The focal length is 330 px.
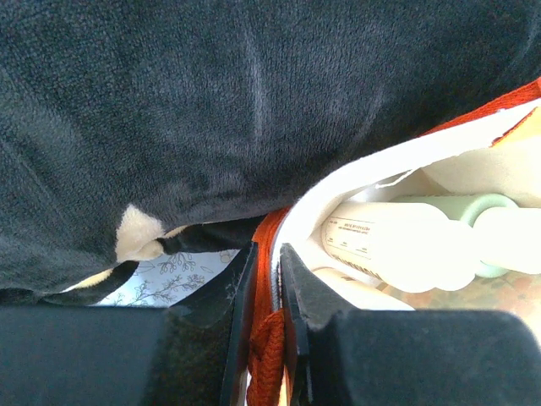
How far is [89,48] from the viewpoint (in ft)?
0.34

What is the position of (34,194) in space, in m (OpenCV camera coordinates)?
(-0.091, -0.005, 0.123)

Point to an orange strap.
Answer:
[266, 253]

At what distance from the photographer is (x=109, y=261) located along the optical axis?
17.6cm

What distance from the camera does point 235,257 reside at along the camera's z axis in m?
0.12

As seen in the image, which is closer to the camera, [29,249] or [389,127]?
[29,249]

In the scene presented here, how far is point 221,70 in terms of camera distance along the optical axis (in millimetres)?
120

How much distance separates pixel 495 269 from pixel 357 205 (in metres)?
0.12

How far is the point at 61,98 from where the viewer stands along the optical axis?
0.11 meters

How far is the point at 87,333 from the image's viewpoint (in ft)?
0.10

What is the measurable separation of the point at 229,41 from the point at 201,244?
168 millimetres

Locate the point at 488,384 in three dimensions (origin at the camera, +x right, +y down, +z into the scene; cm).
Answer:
(1.9, 1.6, 2.9)

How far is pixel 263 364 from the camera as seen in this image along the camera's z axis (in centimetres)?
9.9

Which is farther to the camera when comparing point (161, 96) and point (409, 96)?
point (409, 96)

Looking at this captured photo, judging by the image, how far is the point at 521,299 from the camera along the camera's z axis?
268 mm

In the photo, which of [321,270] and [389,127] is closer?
[389,127]

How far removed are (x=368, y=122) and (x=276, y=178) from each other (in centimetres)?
5.5

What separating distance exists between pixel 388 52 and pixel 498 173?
192 mm
